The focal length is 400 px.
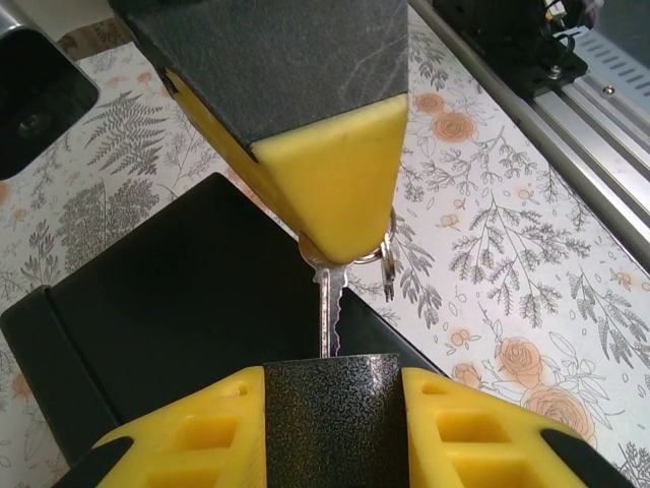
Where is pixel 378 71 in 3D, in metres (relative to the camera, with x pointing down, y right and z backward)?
(-0.035, 0.010, -0.080)

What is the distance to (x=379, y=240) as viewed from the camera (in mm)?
99

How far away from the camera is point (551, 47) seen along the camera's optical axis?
396 mm

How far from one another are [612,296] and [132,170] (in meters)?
0.450

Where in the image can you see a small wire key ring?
(393,223)

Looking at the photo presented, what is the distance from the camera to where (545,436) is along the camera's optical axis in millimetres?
62

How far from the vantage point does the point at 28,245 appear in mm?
389

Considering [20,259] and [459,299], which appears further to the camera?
[20,259]

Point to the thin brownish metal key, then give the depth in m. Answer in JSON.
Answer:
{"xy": [325, 316], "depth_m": 0.096}

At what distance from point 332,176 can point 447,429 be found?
5.4 centimetres

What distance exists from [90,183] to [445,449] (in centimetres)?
46.1

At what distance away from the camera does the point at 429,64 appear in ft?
1.411

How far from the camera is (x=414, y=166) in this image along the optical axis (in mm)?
364

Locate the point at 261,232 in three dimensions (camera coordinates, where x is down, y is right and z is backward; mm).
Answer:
(-4, -21, -126)

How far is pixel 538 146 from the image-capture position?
1.199ft

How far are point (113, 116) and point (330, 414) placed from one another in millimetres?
505

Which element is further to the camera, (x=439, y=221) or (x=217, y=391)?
(x=439, y=221)

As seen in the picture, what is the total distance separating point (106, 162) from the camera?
0.433 meters

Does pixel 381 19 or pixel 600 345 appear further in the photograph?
pixel 600 345
